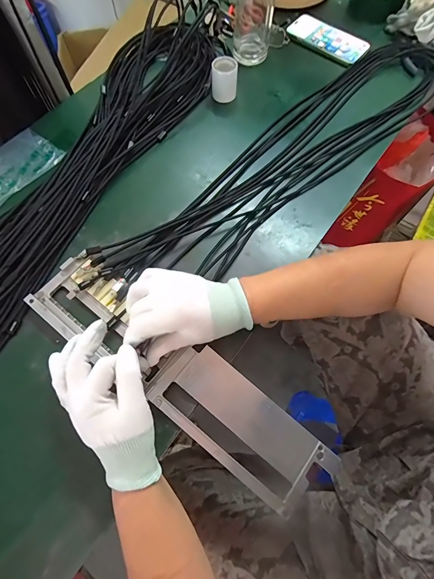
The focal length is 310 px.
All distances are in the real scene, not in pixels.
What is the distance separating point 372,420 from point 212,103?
1.877 ft

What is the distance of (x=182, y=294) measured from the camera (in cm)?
31.3

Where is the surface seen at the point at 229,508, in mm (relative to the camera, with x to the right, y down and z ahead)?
(20, 332, 469)

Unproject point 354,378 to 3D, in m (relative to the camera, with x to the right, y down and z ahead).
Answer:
(0.186, 0.121, 0.418)

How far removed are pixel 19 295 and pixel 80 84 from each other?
1148mm

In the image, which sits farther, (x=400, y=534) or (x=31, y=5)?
(x=31, y=5)

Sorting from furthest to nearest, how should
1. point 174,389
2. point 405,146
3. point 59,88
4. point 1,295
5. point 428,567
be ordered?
point 405,146 → point 59,88 → point 1,295 → point 174,389 → point 428,567

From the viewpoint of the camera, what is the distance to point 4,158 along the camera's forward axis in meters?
0.490

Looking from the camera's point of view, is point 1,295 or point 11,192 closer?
point 1,295

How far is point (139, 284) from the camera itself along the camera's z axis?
325 mm

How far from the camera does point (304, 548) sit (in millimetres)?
423

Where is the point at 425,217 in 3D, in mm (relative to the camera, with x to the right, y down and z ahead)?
(450, -155, 667)

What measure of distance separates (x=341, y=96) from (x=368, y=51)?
137 mm

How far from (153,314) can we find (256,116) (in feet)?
1.379

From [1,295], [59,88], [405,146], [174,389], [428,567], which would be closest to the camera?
[428,567]

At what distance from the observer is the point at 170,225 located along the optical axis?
43.6cm

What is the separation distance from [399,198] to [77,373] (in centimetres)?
69.4

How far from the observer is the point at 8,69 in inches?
18.83

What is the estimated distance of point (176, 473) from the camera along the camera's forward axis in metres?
0.522

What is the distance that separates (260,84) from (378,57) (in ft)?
0.753

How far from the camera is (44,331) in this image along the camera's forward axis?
15.01 inches

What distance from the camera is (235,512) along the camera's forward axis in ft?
1.522

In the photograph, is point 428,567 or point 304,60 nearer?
point 428,567
